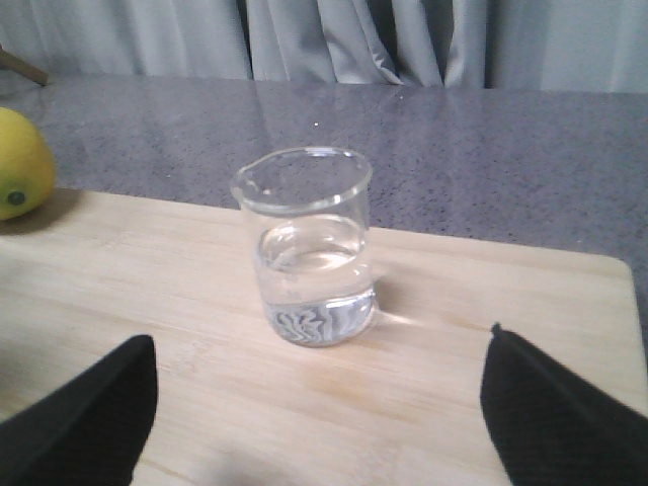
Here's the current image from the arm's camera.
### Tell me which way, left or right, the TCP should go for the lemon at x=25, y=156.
left

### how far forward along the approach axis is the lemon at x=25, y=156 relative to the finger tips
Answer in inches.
7.1

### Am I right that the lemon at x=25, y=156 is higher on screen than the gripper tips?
yes

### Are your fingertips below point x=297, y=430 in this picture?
no

